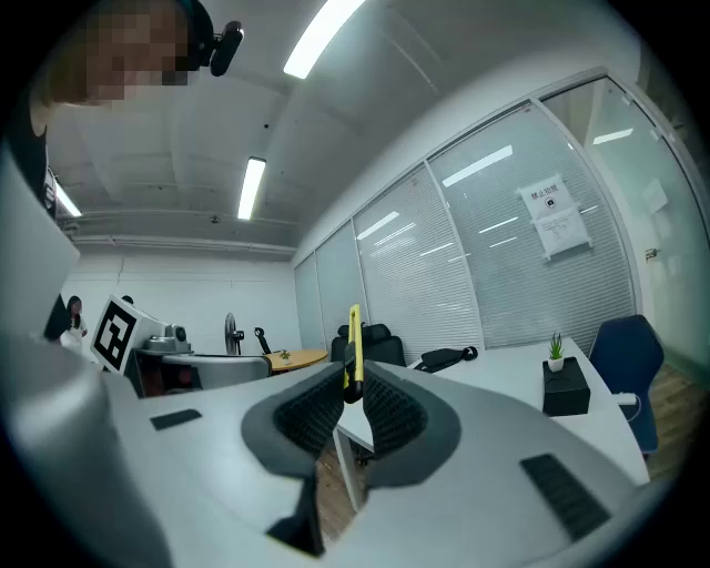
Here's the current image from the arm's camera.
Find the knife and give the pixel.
<354, 346>

